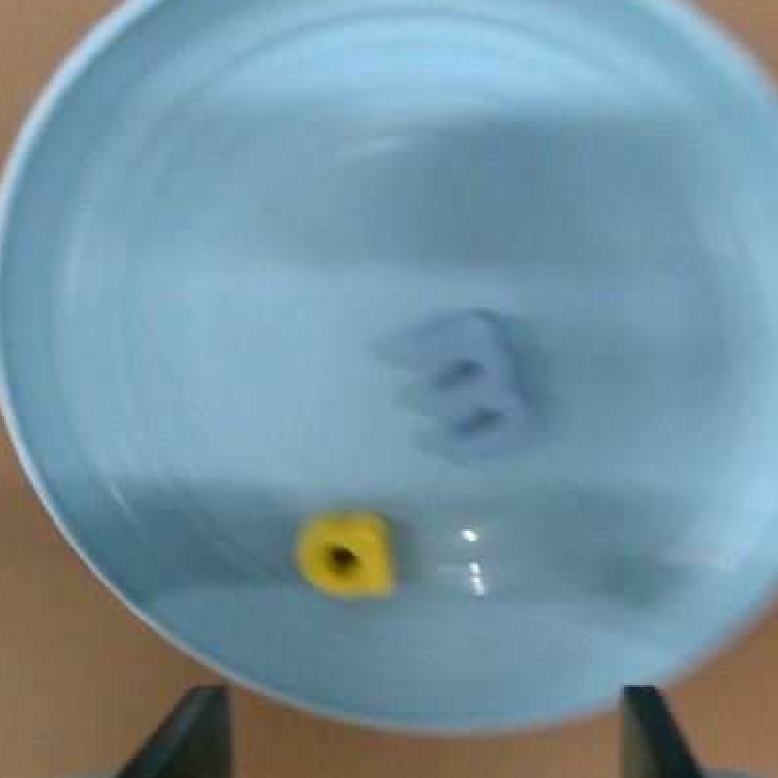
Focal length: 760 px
The round mid-blue plate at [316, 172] is on the left or the right of the end effector? Left, judging by the image.
